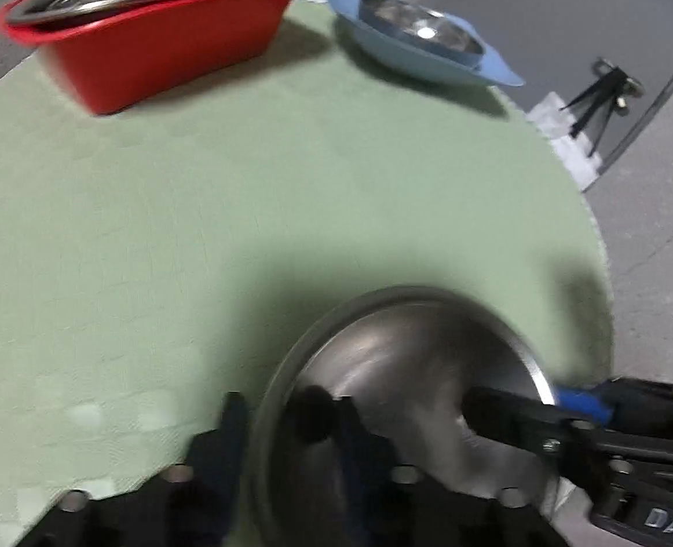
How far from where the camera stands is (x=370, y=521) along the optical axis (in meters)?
0.067

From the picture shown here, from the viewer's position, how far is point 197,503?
6.6 cm

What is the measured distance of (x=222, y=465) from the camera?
0.255 ft

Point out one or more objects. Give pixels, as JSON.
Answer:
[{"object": "red tub", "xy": [165, 43]}, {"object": "round green table", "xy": [171, 234]}, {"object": "blue plate", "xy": [431, 60]}, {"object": "white bag", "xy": [576, 142]}, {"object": "small steel bowl", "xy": [420, 29]}]

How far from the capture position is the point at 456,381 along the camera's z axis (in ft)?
0.526

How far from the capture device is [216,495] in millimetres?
68

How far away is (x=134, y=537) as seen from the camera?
1.86 inches
